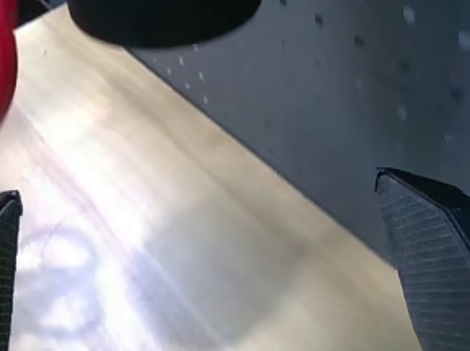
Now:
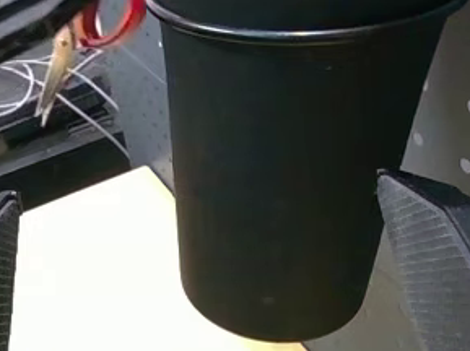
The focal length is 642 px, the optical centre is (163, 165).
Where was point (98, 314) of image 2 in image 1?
[33, 148]
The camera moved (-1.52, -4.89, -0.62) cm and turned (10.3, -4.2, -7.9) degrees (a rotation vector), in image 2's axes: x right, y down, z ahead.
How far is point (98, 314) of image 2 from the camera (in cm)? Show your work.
Match in image 1: (33, 148)
Lens distortion: small
Corrected for the turn = (33, 148) rotated by (-10.3, 4.2, 7.9) degrees = (76, 249)
Disparity in y = 249 − 314 = -65 px
Pixels from centre = 249 − 165 = 84 px
Depth = (focal length × move down − pixels from centre × move ahead) ÷ disparity = (642 × (-4.89) − 84 × (-0.62)) ÷ (-65) = (-3139.38 − (-52.08)) ÷ (-65) = -3087.3 ÷ (-65) = 47.5 cm
